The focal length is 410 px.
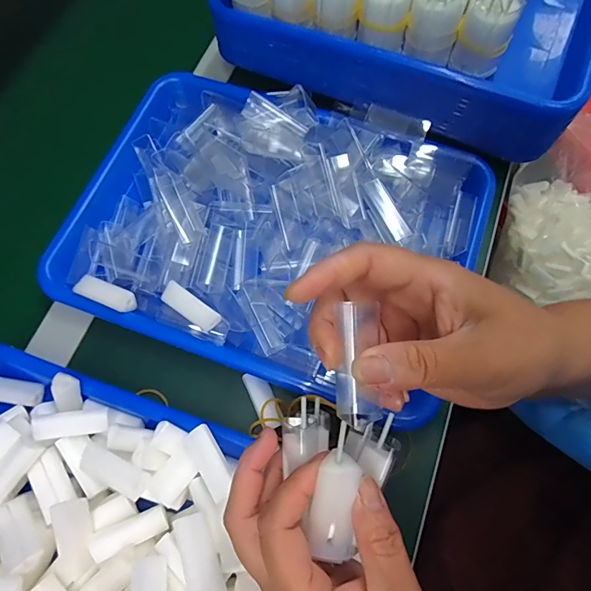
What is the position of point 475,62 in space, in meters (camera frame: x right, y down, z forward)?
(0.150, -0.194, 0.341)

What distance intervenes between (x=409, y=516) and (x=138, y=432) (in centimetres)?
20.1

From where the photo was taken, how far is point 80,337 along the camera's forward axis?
1.127 ft

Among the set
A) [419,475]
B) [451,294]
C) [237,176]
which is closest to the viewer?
[451,294]

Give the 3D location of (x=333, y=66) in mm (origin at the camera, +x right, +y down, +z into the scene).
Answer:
(34, -201, 361)

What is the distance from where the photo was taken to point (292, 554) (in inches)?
6.78

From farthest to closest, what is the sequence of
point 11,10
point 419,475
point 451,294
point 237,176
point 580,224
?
point 580,224, point 11,10, point 237,176, point 419,475, point 451,294

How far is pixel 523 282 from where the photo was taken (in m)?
0.83

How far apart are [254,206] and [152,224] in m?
0.09

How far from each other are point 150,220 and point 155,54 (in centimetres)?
45.2

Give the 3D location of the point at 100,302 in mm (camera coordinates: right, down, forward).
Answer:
(-150, 5, 315)

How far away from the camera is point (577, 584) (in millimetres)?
210

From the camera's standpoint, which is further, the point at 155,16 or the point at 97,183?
the point at 155,16

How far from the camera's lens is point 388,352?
0.17m

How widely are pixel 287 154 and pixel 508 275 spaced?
663 mm

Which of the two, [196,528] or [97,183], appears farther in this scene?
[97,183]

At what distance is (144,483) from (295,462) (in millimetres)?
119

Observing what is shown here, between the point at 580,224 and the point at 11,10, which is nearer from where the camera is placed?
the point at 11,10

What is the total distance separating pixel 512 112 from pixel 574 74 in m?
0.06

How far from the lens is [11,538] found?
254mm

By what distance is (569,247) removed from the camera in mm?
763

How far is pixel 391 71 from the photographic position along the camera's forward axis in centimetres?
34.2

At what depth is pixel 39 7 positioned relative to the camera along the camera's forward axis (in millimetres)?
589
